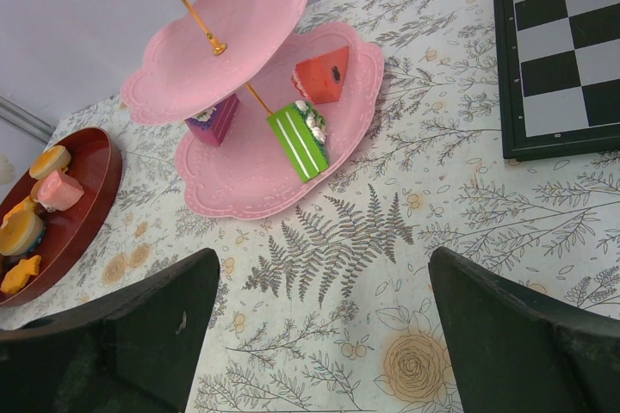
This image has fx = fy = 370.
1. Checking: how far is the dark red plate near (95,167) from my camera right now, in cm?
Its depth is about 58.4 centimeters.
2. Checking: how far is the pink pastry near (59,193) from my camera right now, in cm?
Its depth is about 53.3 centimeters.
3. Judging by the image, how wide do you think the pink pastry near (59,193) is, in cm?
I'd put it at 5.4 centimeters.
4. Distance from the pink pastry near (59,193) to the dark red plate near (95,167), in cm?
I get 7.0 centimeters.
